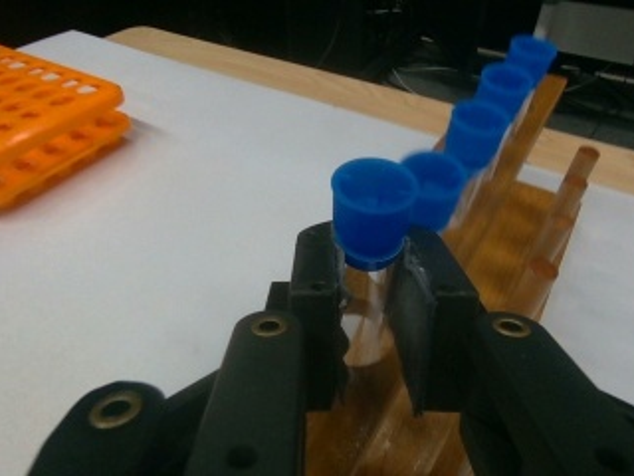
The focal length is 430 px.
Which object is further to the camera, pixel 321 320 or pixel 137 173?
pixel 137 173

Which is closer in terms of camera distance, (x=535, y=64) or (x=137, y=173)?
(x=535, y=64)

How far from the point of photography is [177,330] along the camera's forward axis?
0.221m

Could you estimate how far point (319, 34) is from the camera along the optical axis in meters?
1.475

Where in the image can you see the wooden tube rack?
[508,229]

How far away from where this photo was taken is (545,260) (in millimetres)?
148

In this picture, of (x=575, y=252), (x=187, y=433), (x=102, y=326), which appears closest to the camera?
(x=187, y=433)

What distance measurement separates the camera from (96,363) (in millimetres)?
208

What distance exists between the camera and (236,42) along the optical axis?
1.567 metres

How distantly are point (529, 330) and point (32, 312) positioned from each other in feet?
0.817

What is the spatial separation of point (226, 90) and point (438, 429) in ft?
1.168

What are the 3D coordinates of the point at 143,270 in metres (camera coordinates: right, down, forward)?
(-0.101, 0.019, 0.251)

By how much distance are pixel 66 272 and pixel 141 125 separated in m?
0.168

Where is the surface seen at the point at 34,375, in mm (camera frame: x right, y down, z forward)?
(-134, 65, 205)

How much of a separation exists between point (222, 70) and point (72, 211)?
27.7 cm

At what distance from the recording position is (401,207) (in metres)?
0.067

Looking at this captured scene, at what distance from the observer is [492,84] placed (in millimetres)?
135

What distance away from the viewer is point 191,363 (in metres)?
0.207
